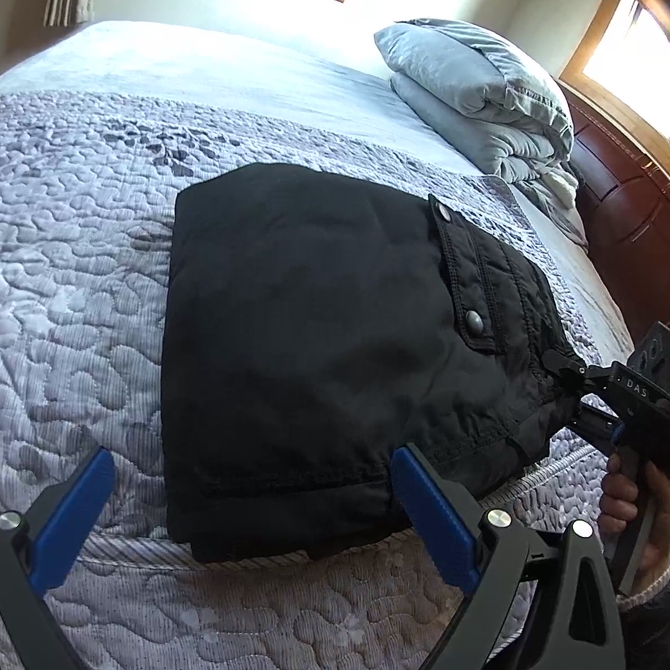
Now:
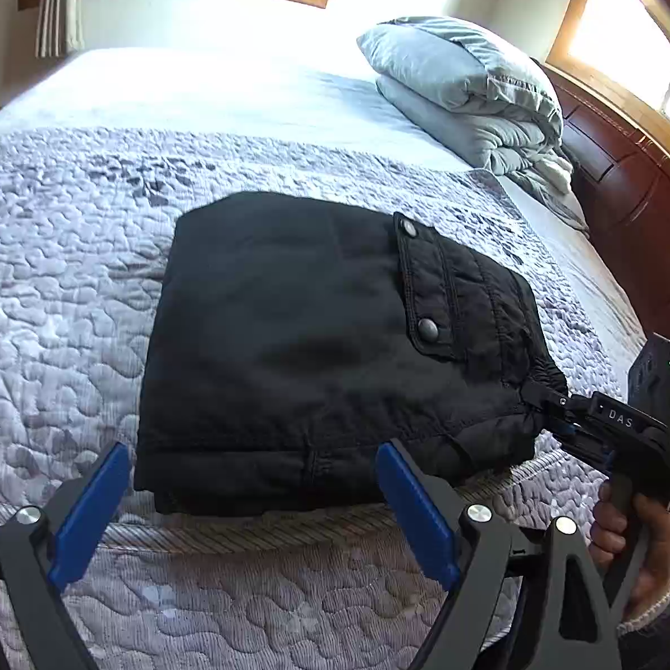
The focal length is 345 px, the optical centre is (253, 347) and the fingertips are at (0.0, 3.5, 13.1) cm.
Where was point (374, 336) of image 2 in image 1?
[429, 332]
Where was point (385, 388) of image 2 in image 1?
[452, 394]
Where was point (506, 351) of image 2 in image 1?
[533, 343]
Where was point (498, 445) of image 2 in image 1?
[540, 439]
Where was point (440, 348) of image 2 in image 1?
[485, 341]
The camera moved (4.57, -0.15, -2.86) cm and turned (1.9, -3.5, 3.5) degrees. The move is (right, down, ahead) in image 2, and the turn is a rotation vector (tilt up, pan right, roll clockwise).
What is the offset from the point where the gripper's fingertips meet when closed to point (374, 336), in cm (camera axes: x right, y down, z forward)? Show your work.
Same point in image 1: (429, 332)
Lens distortion: too large to triangulate
Depth ≈ 20.5 cm
Right of the camera ≈ 7.5 cm
Down from the camera ≈ -0.7 cm
From the fingertips = (right, down, depth) − fingertips = (7.5, -0.7, 20.5) − (0.0, 3.5, 13.1) = (7.5, -4.2, 7.4) cm
Would closing now pinch that exact spot? no
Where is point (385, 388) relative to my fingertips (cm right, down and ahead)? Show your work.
Same point in image 1: (452, 394)
Lens distortion: too large to triangulate
Depth ≈ 18.8 cm
Right of the camera ≈ 7.6 cm
Down from the camera ≈ 2.3 cm
From the fingertips = (right, down, depth) − fingertips = (7.6, 2.3, 18.8) − (0.0, 3.5, 13.1) = (7.6, -1.2, 5.7) cm
Would closing now pinch that exact spot? no
